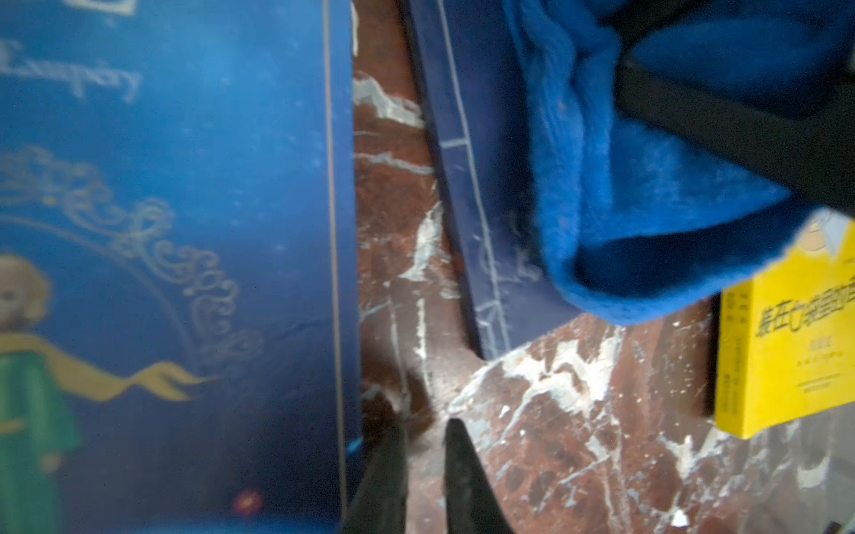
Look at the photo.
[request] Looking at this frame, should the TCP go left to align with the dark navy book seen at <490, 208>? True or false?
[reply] False.
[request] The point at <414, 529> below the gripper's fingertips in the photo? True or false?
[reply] True.
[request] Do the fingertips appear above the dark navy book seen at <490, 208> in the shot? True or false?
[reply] False.
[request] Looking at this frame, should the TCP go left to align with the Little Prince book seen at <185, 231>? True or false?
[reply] True.
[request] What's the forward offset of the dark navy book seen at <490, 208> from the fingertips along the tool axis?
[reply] Around 3.4 centimeters.
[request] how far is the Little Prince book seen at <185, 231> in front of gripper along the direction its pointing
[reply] Around 0.6 centimeters.
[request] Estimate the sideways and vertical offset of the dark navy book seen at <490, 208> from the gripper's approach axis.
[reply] Right by 2.1 centimeters / up by 5.9 centimeters.
